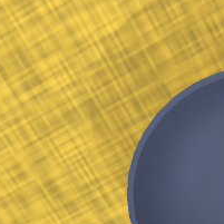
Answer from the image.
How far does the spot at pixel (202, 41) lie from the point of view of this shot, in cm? 23 cm
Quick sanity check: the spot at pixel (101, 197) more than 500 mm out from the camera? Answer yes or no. no
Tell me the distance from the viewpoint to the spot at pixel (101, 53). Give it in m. 0.24 m
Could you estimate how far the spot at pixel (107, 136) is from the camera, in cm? 25 cm
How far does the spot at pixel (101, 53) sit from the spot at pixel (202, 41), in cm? 5 cm
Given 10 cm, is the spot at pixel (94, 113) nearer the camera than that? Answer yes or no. no
